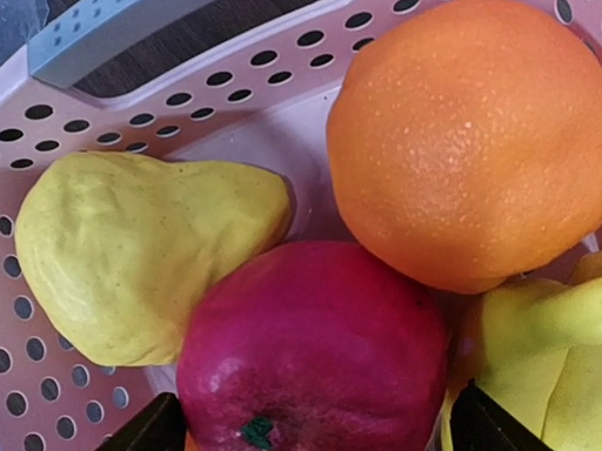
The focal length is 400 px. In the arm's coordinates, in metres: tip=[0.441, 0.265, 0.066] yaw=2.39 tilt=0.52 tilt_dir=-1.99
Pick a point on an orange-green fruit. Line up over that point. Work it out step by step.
Orange-green fruit: at (476, 127)
Spot straight below the gripper: (318, 415)
Gap right in the picture ~ 0.034 m
Gap up in the picture ~ 0.065 m
Picture right, in the arm's axes = (cos(yaw), sin(yaw)) = (cos(2.39), sin(2.39)) = (-0.731, 0.683)
Picture up, in the arm's axes = (-sin(yaw), cos(yaw)) = (-0.683, -0.731)
Move = gap right * picture right + gap up * picture up = 0.034 * (-0.731, 0.683) + 0.065 * (-0.683, -0.731) = (-0.069, -0.024) m
Target = tip + move = (0.441, 0.265) + (-0.069, -0.024) = (0.372, 0.241) m
Length of the move = sqrt((-0.069)**2 + (-0.024)**2) = 0.073 m
Lined up to begin with (within 0.02 m)? 0.073 >= 0.02, so no
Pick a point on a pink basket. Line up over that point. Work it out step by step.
Pink basket: at (252, 99)
Spot straight below the gripper: (318, 415)
Gap right in the picture ~ -0.027 m
Gap up in the picture ~ 0.094 m
Picture right, in the arm's axes = (cos(yaw), sin(yaw)) = (cos(2.39), sin(2.39)) = (-0.731, 0.683)
Picture up, in the arm's axes = (-sin(yaw), cos(yaw)) = (-0.683, -0.731)
Move = gap right * picture right + gap up * picture up = -0.027 * (-0.731, 0.683) + 0.094 * (-0.683, -0.731) = (-0.044, -0.087) m
Target = tip + move = (0.441, 0.265) + (-0.044, -0.087) = (0.397, 0.178) m
Length of the move = sqrt((-0.044)**2 + (-0.087)**2) = 0.097 m
Lined up to begin with (within 0.02 m)? 0.097 >= 0.02, so no
